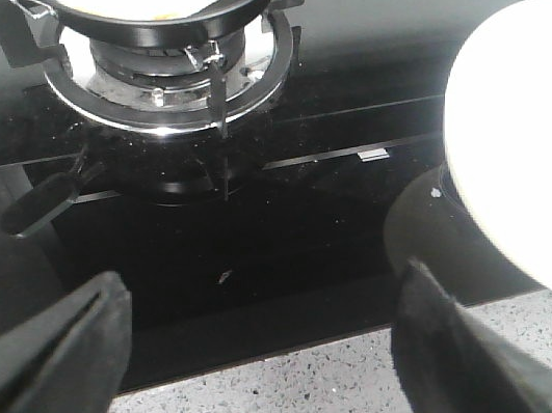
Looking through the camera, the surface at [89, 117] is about 0.328 m away.
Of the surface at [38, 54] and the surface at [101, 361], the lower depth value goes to the surface at [101, 361].
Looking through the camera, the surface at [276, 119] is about 0.342 m away.
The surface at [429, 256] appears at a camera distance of 0.287 m.
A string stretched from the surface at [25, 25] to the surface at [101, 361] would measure 0.287 m.
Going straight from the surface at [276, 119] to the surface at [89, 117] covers 0.120 m.
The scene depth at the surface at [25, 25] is 0.315 m.
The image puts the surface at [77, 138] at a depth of 0.322 m.
